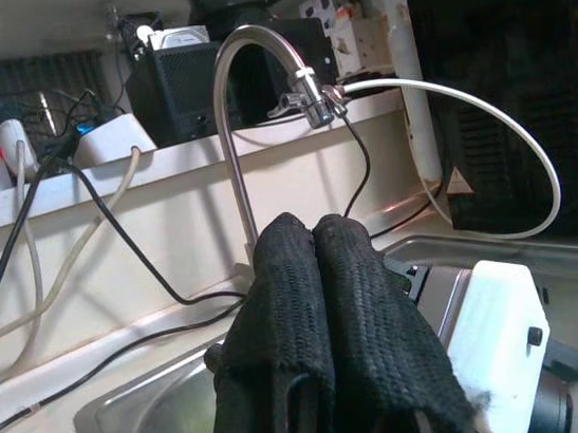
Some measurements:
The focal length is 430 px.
Input: Is point (x=291, y=78) farther from the camera than point (x=159, y=299)?
Output: No
Input: Which is at a greater distance from the camera, point (x=328, y=92) or point (x=392, y=126)?
Output: point (x=392, y=126)
Input: Give me the depth of point (x=514, y=432). Measure in centimeters. Leave out the unit.
Output: 12.7
Input: For this image, determine the depth of point (x=572, y=239). Measure in centimeters. Leave out the unit.
Output: 54.9
Input: Checking: how far is point (x=265, y=198) from my camera right now (centimeters)? Leave out the unit.
Output: 65.3
